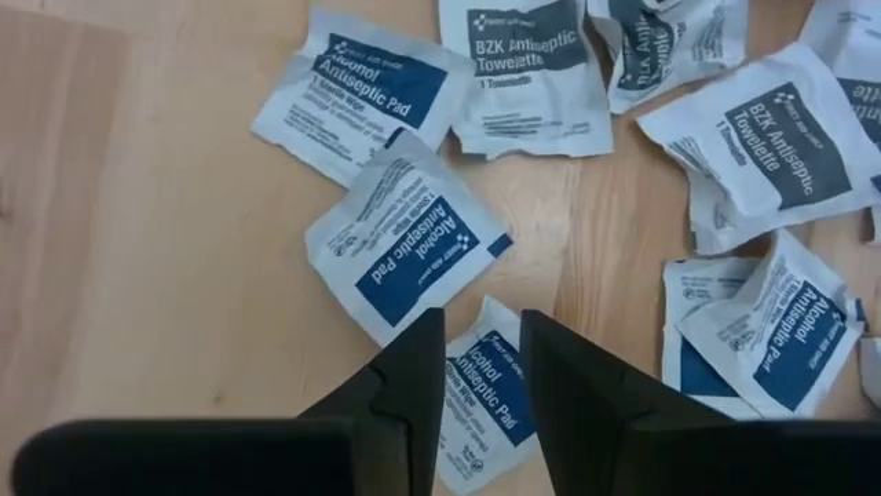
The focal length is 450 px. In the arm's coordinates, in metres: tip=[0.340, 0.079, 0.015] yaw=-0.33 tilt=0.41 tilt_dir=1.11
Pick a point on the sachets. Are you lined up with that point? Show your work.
Sachets: pixel (406, 248)
Spot straight below the gripper: (471, 314)
Gap right in the image ~ -0.019 m
Gap up in the image ~ 0.020 m
Image right, in the arm's axes = (cos(yaw), sin(yaw)) = (cos(-0.33), sin(-0.33)) = (0.946, -0.324)
Image up, in the arm's axes = (-sin(yaw), cos(yaw)) = (0.324, 0.946)
Move = gap right * image right + gap up * image up = -0.019 * (0.946, -0.324) + 0.020 * (0.324, 0.946) = (-0.011, 0.025) m
New position = tip + move = (0.340, 0.079) + (-0.011, 0.025) = (0.329, 0.104) m
Distance to move = sqrt((-0.011)**2 + 0.025**2) = 0.027 m
Lined up (within 0.02 m)? 0.027 >= 0.02, so no
